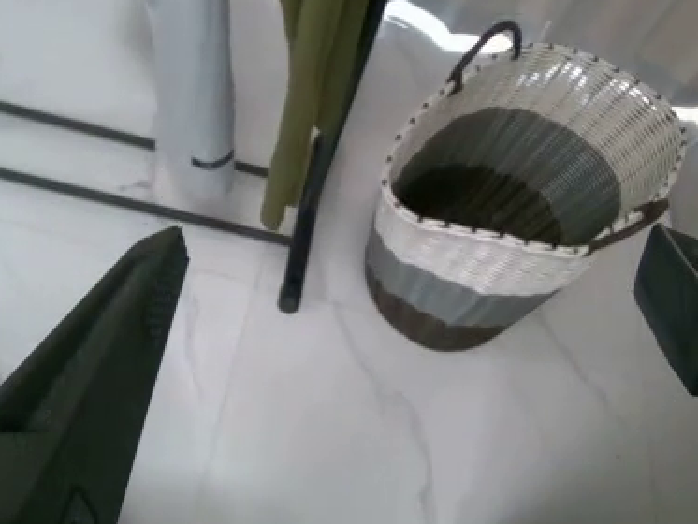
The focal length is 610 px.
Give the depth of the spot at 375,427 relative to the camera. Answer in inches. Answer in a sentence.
Looking through the camera, the spot at 375,427 is about 41.8 inches away.

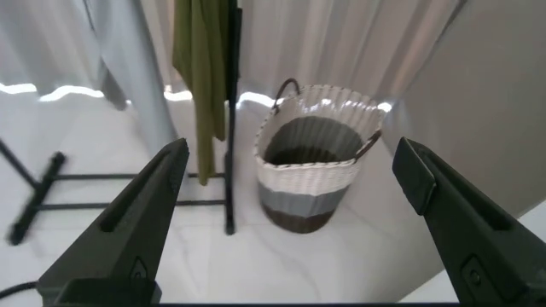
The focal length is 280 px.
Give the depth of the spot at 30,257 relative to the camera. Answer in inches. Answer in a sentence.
Looking through the camera, the spot at 30,257 is about 35.3 inches away.

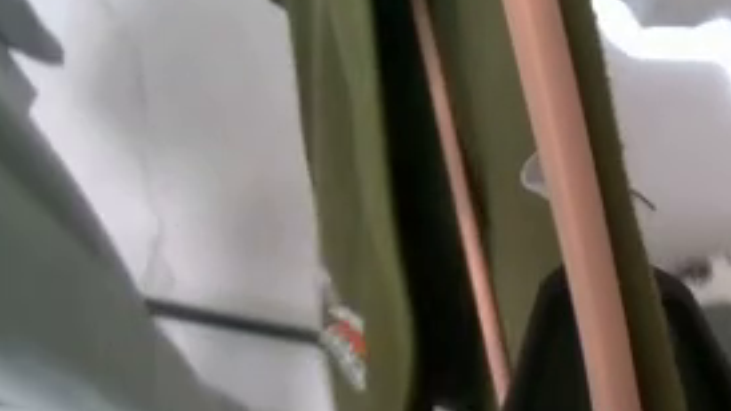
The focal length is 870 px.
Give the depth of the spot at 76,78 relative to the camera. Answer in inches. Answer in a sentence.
Looking through the camera, the spot at 76,78 is about 50.4 inches away.

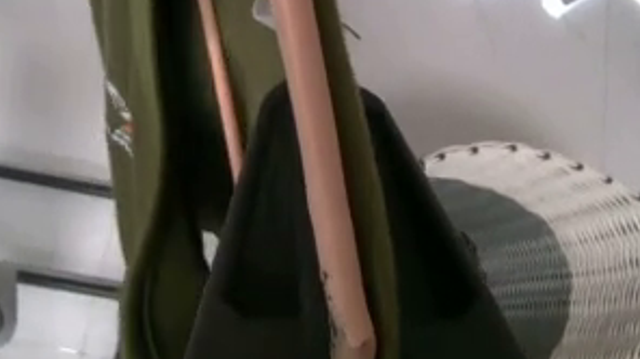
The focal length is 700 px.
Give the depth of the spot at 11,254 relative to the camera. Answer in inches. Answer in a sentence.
Looking through the camera, the spot at 11,254 is about 39.2 inches away.

